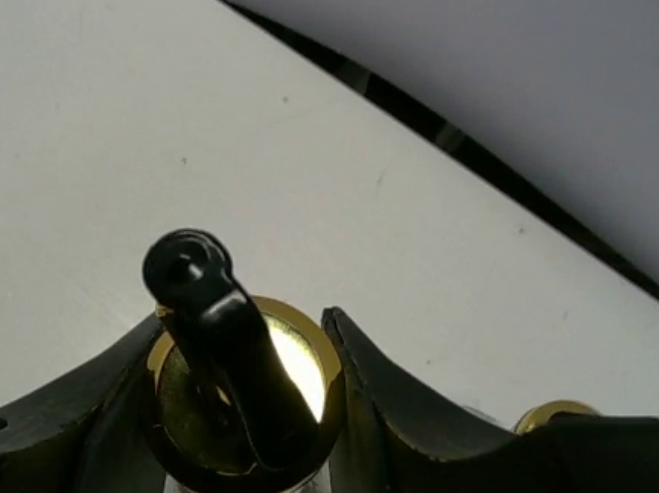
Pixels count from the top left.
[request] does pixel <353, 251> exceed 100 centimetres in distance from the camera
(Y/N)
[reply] N
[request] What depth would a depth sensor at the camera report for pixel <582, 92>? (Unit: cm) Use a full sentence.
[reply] In this image, the depth of pixel <582, 92> is roughly 48.2 centimetres.
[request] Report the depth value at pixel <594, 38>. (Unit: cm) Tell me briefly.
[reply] The camera's distance to pixel <594, 38> comes out to 44.7 centimetres.
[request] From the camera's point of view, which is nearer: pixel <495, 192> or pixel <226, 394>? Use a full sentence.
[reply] Between pixel <226, 394> and pixel <495, 192>, the nearer to the camera turns out to be pixel <226, 394>.
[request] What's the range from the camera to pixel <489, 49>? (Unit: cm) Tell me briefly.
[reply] The camera sees pixel <489, 49> at a depth of 50.7 centimetres.
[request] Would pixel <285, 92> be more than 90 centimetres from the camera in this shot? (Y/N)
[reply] N
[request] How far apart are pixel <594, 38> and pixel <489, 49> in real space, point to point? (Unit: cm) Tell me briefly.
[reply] Pixel <594, 38> and pixel <489, 49> are 8.5 centimetres apart.
